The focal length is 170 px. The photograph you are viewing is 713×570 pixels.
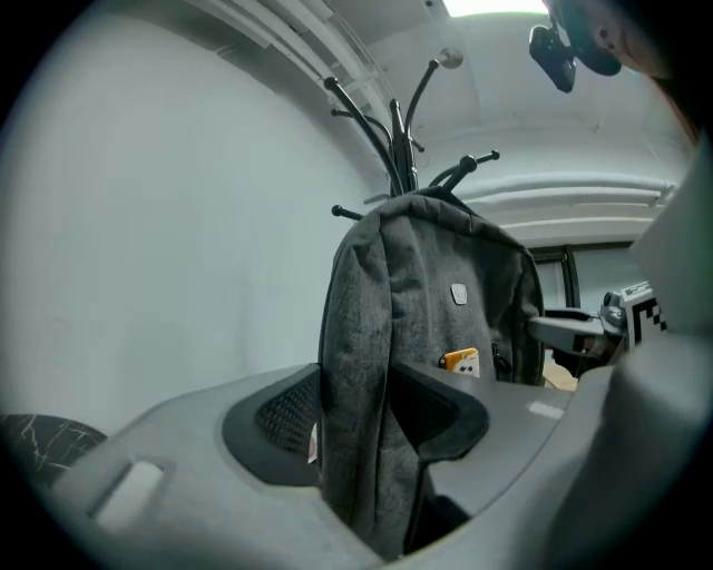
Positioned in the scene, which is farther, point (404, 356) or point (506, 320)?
point (506, 320)

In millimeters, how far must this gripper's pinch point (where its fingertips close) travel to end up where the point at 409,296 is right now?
55

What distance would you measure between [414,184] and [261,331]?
0.804 metres

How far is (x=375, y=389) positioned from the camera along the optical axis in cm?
9.4

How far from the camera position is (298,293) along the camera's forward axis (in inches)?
35.68

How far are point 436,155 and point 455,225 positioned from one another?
6.510ft

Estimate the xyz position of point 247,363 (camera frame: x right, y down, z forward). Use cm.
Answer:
(-47.6, 35.8, 63.0)

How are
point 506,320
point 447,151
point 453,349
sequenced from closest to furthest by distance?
point 453,349, point 506,320, point 447,151

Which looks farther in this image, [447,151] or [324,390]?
[447,151]

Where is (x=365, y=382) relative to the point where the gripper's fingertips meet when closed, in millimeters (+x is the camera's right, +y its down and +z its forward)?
(-2, 7, -17)

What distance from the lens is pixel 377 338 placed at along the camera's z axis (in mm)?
102

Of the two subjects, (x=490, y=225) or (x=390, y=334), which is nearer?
(x=390, y=334)

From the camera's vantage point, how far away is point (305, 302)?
37.24 inches

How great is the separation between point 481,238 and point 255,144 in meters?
1.114

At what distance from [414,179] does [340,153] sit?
59.38 inches

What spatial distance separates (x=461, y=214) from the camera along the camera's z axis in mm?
172

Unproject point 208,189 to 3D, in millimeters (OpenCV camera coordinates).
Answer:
(-618, -395, 520)

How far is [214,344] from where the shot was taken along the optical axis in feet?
1.730

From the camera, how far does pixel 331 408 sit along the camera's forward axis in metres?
0.085

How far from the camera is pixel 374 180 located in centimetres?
182.0

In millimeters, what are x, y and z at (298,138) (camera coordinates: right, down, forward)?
(-401, -1015, 927)

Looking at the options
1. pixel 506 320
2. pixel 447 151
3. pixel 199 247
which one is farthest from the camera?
pixel 447 151

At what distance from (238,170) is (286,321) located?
31.34 inches

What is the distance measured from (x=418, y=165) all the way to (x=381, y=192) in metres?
0.523

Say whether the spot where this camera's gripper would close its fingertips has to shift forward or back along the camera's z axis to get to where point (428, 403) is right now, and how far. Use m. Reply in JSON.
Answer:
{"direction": "back", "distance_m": 0.051}

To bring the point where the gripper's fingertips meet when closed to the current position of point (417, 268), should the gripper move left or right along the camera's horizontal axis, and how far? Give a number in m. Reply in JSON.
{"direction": "right", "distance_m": 0.040}

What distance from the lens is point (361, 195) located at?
1614 millimetres
